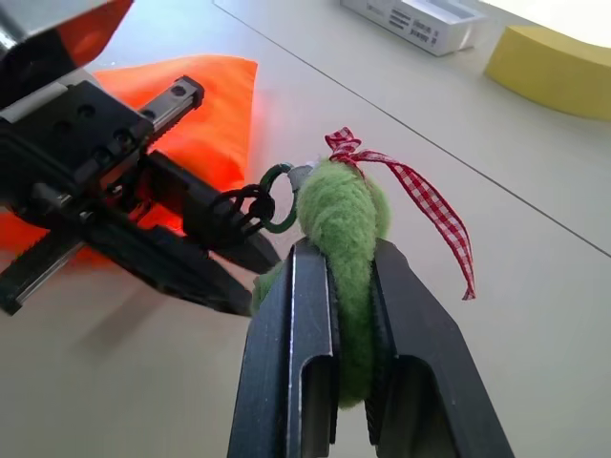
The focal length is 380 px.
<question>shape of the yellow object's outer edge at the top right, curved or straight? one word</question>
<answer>Curved</answer>
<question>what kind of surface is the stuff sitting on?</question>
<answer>It's a smooth, pale tabletop with a thin dark seam running across it.</answer>
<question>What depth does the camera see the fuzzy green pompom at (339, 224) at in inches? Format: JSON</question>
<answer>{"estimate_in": 3.0}</answer>
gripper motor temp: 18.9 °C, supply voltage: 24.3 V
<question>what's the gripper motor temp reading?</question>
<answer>The gripper motor temp is 18.9 °C.</answer>
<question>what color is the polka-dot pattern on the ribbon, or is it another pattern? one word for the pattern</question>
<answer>Checked</answer>
